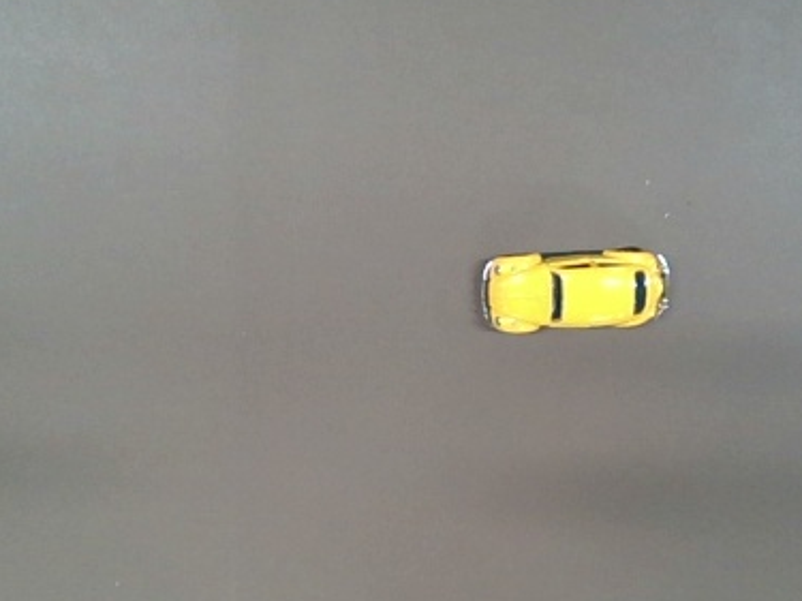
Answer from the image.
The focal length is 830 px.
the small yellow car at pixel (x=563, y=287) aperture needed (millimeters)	45
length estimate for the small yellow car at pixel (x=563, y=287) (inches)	4.3
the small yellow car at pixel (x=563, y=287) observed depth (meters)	0.487
